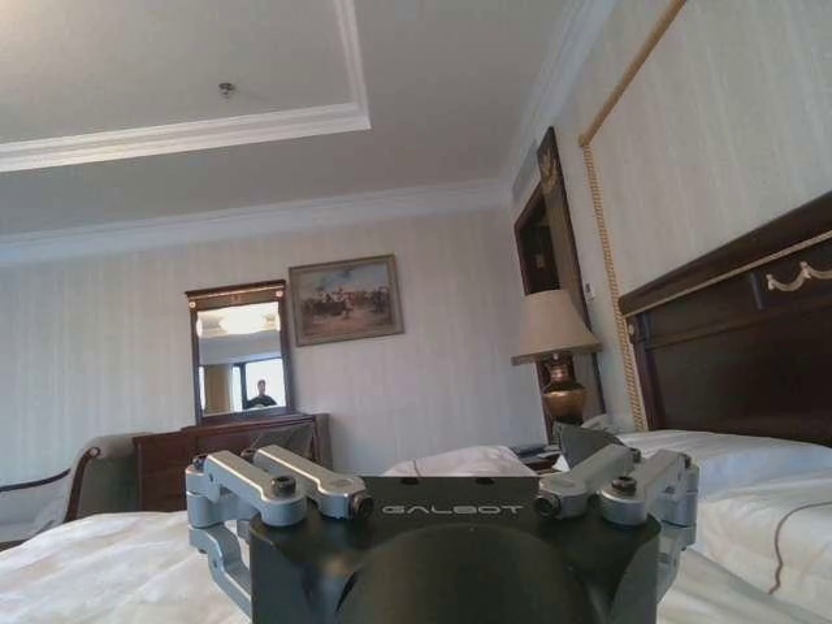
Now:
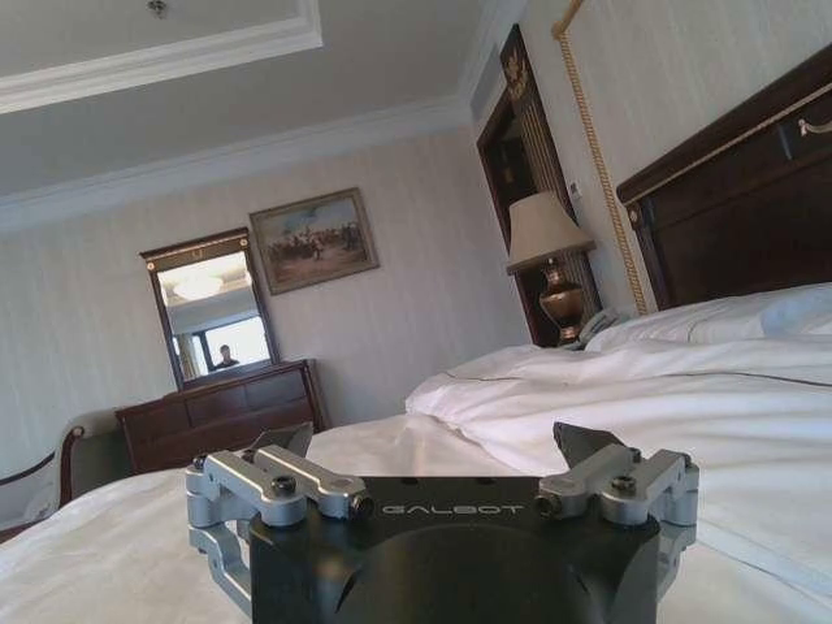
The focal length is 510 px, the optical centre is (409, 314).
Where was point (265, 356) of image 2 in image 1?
[282, 404]
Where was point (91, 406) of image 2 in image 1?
[116, 428]
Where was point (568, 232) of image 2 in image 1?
[575, 332]
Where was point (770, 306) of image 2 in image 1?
[710, 460]
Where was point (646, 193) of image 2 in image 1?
[641, 310]
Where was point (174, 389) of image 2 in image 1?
[193, 423]
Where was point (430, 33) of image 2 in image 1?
[473, 124]
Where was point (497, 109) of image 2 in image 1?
[532, 198]
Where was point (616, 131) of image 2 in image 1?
[625, 244]
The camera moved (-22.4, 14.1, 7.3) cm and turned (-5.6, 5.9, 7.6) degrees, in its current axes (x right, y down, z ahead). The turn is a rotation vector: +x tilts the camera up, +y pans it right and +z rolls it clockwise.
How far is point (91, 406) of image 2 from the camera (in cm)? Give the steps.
Match in image 1: (116, 428)
Lens distortion: small
Without the rotation = (116, 428) rotated by (5.6, -5.9, -7.6) degrees = (65, 425)
Shift in x = 65 - 91 = -26 px
Pixels from centre = 65 - 409 = -344 px
Depth = (focal length * move right - pixels from centre * move ahead) / shift = (510 * (-22.4) - (-344) * 7.3) / (-26) = (-11424 - (-2511.2)) / (-26) = -8912.8 / (-26) = 342.8 cm
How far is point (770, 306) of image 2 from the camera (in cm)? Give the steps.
Match in image 1: (710, 460)
Lens distortion: small
Without the rotation = (710, 460) rotated by (5.6, -5.9, -7.6) degrees = (650, 367)
Shift in x = 650 - 770 = -120 px
Pixels from centre = 650 - 409 = 241 px
Depth = (focal length * move right - pixels from centre * move ahead) / shift = (510 * (-22.4) - 241 * 7.3) / (-120) = (-11424 - 1759.3) / (-120) = -13183.3 / (-120) = 109.9 cm
